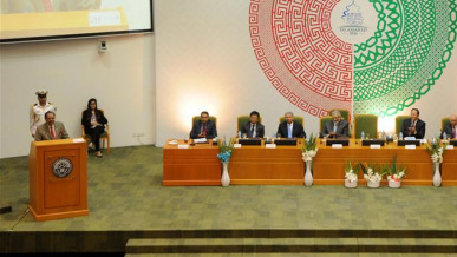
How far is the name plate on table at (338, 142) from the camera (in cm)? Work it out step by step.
Edge pixels: (325, 142), (349, 142)
Actual size ≈ 30.8 cm
Apparent size = 349 − 325 = 24 px
Focal length ≈ 840 px
Depth = focal length × actual size ÷ apparent size = 840 × 30.8 ÷ 24 = 1078.0 cm
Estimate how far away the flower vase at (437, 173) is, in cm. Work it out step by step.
Edge pixels: (437, 160), (437, 186)
Actual size ≈ 34.1 cm
Apparent size = 186 − 160 = 26 px
Depth = focal length × actual size ÷ apparent size = 840 × 34.1 ÷ 26 = 1101.7 cm
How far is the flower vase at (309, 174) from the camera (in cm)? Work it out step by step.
Edge pixels: (308, 160), (308, 186)
Actual size ≈ 34.3 cm
Apparent size = 186 − 160 = 26 px
Depth = focal length × actual size ÷ apparent size = 840 × 34.3 ÷ 26 = 1108.2 cm
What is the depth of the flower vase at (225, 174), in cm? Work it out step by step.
Edge pixels: (225, 162), (225, 186)
Actual size ≈ 31.9 cm
Apparent size = 186 − 162 = 24 px
Depth = focal length × actual size ÷ apparent size = 840 × 31.9 ÷ 24 = 1116.5 cm
